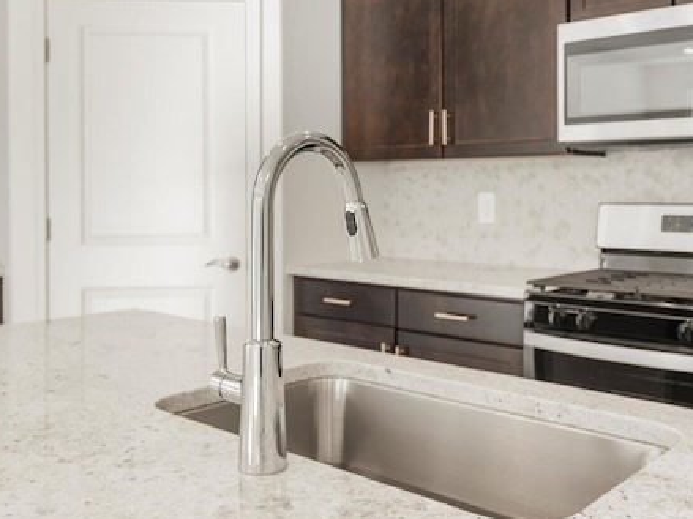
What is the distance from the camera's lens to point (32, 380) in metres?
1.31

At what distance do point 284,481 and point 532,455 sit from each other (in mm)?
449

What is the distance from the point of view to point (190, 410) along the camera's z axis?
1236mm

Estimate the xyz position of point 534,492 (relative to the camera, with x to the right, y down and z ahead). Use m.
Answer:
(0.27, 0.34, 1.13)

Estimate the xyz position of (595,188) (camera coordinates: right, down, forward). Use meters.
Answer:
(0.97, -0.28, 2.97)

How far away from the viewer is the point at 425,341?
9.44 feet

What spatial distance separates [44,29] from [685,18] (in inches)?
97.8

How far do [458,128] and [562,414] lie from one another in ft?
6.80

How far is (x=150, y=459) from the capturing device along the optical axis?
3.03 feet

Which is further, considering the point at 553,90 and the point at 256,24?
the point at 256,24

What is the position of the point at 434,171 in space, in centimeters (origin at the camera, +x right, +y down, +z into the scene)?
(41, -41, 356)

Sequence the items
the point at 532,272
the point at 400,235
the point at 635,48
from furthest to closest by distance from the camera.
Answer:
the point at 400,235 > the point at 532,272 > the point at 635,48

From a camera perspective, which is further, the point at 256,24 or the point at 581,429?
the point at 256,24

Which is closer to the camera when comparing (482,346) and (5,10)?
(482,346)

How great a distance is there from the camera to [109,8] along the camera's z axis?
330 cm

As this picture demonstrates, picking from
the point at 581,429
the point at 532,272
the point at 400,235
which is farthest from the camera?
the point at 400,235

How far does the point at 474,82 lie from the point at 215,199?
1.21m

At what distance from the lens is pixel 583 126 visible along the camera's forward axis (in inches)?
102

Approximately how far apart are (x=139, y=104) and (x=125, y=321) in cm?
169

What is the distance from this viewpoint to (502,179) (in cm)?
329

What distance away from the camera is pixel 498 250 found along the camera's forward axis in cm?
332

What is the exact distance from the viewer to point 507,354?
2.62m

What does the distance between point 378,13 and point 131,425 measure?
263 centimetres
